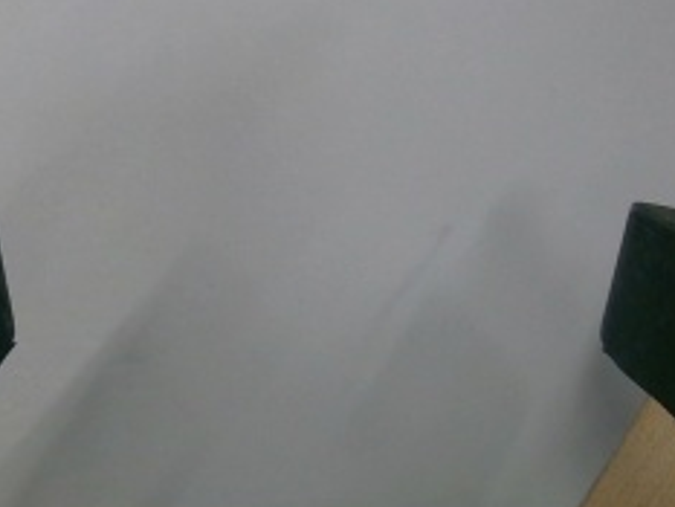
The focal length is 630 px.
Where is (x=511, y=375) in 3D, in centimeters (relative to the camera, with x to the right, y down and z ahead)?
(3.1, 2.2, 12.0)

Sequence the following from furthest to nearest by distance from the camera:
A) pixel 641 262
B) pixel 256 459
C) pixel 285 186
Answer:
pixel 285 186
pixel 256 459
pixel 641 262

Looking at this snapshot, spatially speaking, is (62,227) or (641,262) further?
(62,227)

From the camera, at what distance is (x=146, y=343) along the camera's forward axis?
0.394ft

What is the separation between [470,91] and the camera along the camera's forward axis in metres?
0.142

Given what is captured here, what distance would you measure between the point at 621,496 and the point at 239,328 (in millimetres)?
72

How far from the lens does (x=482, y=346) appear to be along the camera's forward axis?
0.399 ft

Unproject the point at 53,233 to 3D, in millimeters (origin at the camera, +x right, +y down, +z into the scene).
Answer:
(-61, -4, 128)

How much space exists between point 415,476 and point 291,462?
2.2 cm

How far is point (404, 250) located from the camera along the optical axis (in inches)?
5.06

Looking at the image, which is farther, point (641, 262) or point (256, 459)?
point (256, 459)

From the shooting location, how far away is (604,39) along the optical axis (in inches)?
5.82

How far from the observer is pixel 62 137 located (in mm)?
136

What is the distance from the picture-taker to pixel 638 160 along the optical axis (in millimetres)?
137

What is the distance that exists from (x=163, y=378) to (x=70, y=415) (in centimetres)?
1.9

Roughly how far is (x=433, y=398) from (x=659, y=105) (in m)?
0.081

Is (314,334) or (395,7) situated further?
(395,7)

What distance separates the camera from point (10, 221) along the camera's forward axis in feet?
0.422

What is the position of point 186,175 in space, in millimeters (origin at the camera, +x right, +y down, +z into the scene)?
(-33, -17, 133)

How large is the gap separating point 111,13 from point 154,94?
2.8cm

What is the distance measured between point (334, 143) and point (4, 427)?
8.8 cm

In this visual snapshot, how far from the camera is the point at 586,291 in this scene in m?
0.126

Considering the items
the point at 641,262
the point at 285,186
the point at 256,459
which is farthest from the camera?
the point at 285,186
